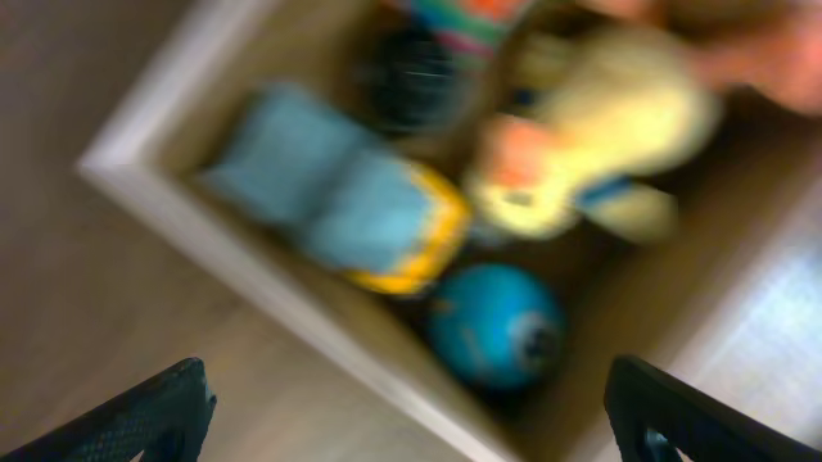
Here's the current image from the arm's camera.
Please report the up or down distance, in the wrist camera image, between the gripper's pointing line and the yellow plush toy at <626, 116>. [mm]
41 mm up
How far in the gripper's pointing direction does the yellow plush toy at <626, 116> lie beyond the fingertips? [mm]
100 mm
In which direction and by how much should the end effector translate sideways to align with the yellow plush toy at <626, 116>? [mm]
87 mm right
